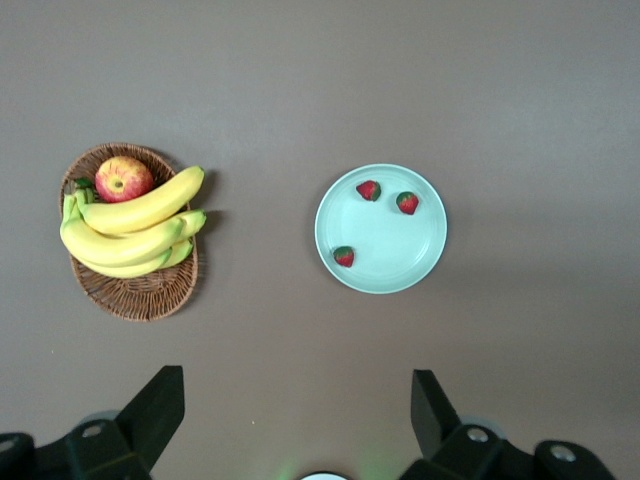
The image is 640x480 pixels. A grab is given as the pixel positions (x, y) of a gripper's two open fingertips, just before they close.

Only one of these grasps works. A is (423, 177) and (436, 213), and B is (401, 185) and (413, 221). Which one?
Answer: B

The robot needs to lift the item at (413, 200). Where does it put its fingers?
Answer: [[396, 217], [414, 186]]

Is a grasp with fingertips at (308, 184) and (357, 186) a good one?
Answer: No

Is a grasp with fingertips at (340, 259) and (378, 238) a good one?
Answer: No

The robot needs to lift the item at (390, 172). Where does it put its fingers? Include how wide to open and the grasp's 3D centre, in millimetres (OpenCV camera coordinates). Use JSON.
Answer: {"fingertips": [[321, 267], [356, 244]], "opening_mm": 67, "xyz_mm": [25, 18, 615]}

